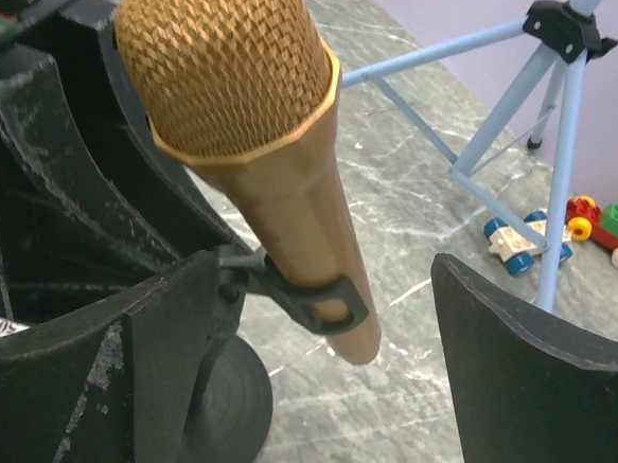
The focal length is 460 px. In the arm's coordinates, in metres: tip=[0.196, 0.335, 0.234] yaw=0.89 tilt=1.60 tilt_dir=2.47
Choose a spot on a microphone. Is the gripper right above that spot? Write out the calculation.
Microphone: pixel (230, 60)
Going straight down, the gripper lands at: (237, 440)
Gap right in the image ≈ -0.036 m
Gap up in the image ≈ -0.005 m (measured in the arm's xy plane; from this camera angle, the point appears above the landing spot)
Image right, in the arm's axes = (cos(yaw), sin(yaw)) = (cos(0.89), sin(0.89)) = (0.629, 0.777)
Image up, in the arm's axes = (-sin(yaw), cos(yaw)) = (-0.777, 0.629)
Move = gap right * image right + gap up * image up = -0.036 * (0.629, 0.777) + (-0.005) * (-0.777, 0.629) = (-0.019, -0.031) m
Goal = tip + move = (0.196, 0.335) + (-0.019, -0.031) = (0.177, 0.304) m
Length of the move = sqrt((-0.019)^2 + (-0.031)^2) = 0.036 m
Lined up (within 0.02 m)? 0.036 >= 0.02, so no
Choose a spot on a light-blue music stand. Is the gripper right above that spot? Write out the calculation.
Light-blue music stand: pixel (558, 22)
Going straight down, the gripper lands at: (237, 440)
Gap right in the image ≈ 0.180 m
Gap up in the image ≈ 0.256 m
Image right, in the arm's axes = (cos(yaw), sin(yaw)) = (cos(0.89), sin(0.89)) = (0.629, 0.777)
Image up, in the arm's axes = (-sin(yaw), cos(yaw)) = (-0.777, 0.629)
Move = gap right * image right + gap up * image up = 0.180 * (0.629, 0.777) + 0.256 * (-0.777, 0.629) = (-0.086, 0.301) m
Goal = tip + move = (0.196, 0.335) + (-0.086, 0.301) = (0.110, 0.636) m
Length of the move = sqrt((-0.086)^2 + 0.301^2) = 0.313 m
Lined up (within 0.02 m)? 0.313 >= 0.02, so no
